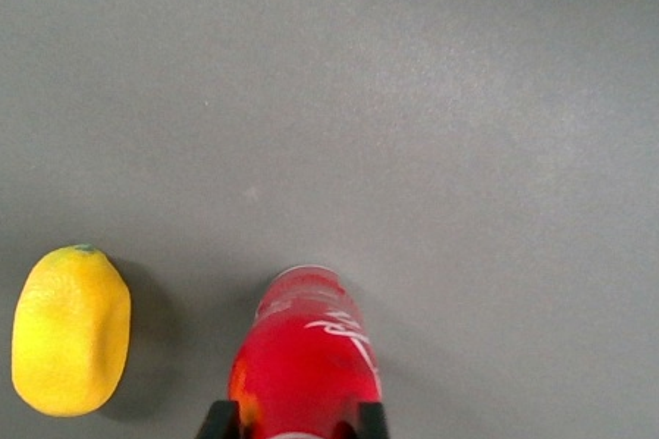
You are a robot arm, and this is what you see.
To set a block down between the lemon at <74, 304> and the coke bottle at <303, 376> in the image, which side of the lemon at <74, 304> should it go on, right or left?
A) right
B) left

A)

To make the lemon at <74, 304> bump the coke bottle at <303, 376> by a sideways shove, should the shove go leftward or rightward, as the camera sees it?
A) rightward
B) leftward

A)

